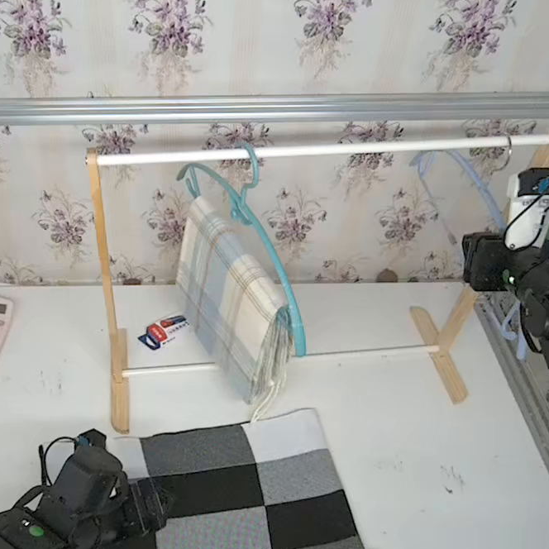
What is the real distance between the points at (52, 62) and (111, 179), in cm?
22.7
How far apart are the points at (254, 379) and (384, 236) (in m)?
0.486
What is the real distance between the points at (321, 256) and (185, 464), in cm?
52.9
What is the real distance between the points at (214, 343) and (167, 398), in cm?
14.1
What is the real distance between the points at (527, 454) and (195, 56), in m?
0.836
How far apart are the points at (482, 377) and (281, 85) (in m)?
0.620
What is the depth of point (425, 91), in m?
0.979
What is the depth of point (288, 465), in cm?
97.4
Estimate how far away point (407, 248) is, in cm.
121.5
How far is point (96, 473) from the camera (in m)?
0.654
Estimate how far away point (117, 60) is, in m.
0.941
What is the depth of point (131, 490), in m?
0.758
